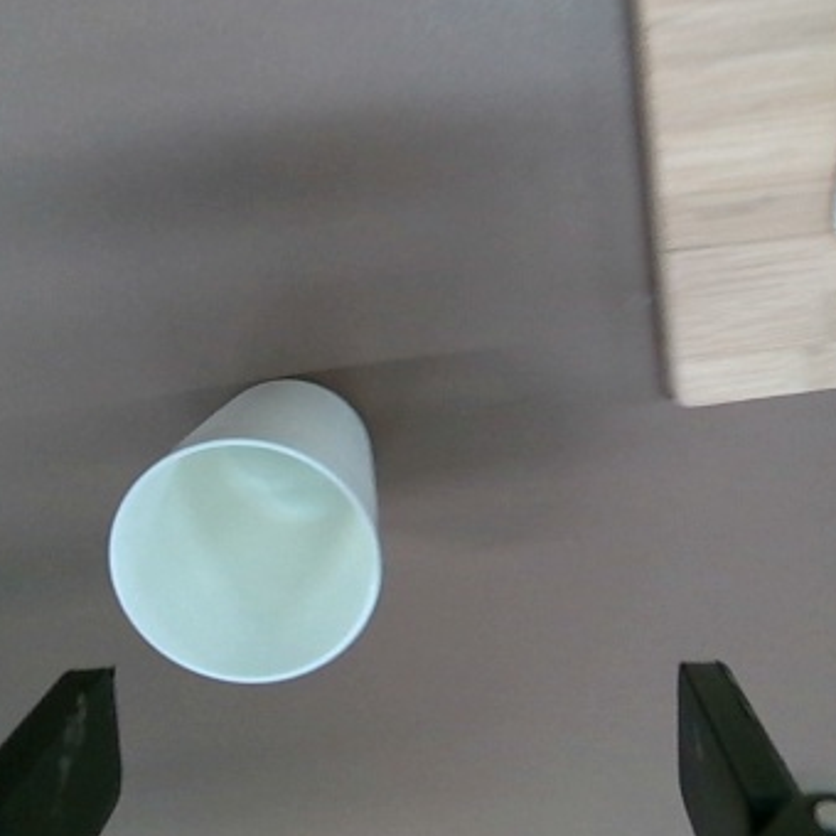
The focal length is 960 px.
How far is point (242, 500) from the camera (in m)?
0.332
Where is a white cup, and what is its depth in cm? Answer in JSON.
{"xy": [244, 539], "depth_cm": 31.9}
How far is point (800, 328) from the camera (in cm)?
31.6
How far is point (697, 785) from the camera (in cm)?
13.5
